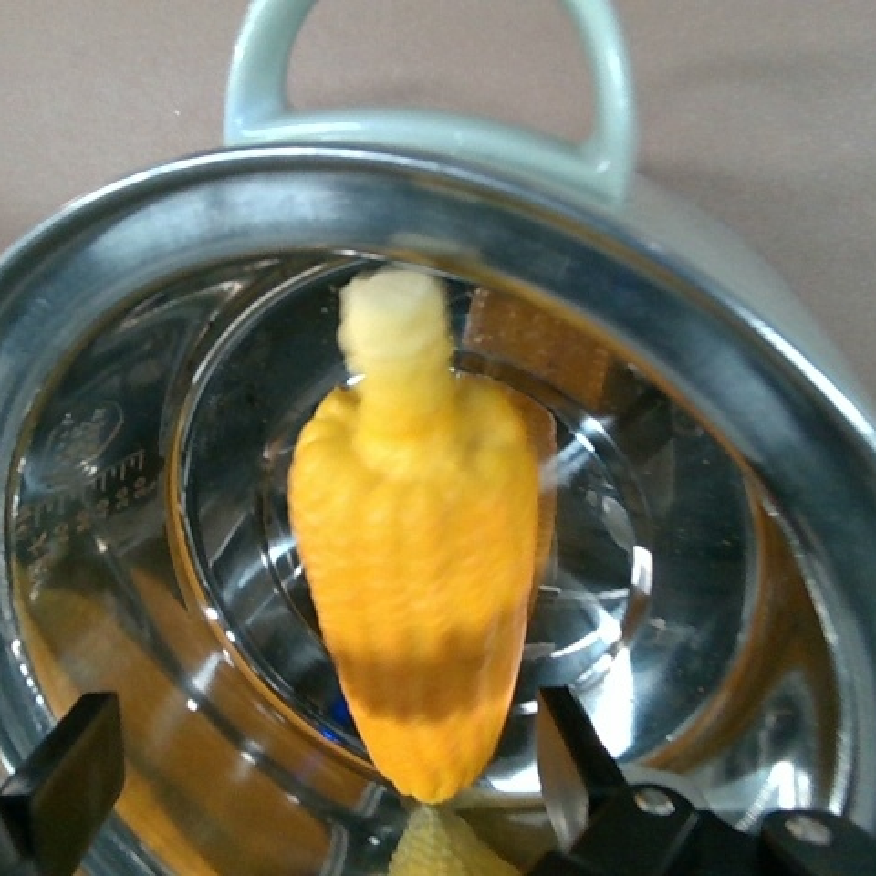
(1) gripper to the pot @ <749, 597>: go left or go right?
Solution: right
(2) How far do I shift left or right to line up with the corn @ <413, 475>? Answer in inches.
Solution: 0.7 in right
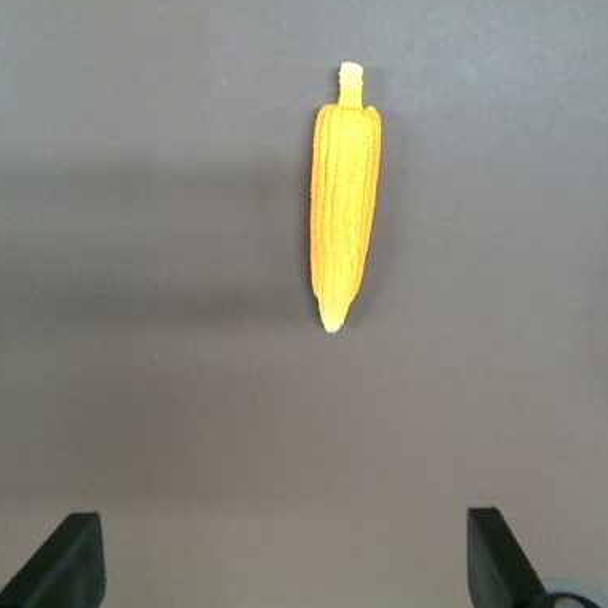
(3) gripper to the corn @ <348, 128>: go left or go right?
Solution: right
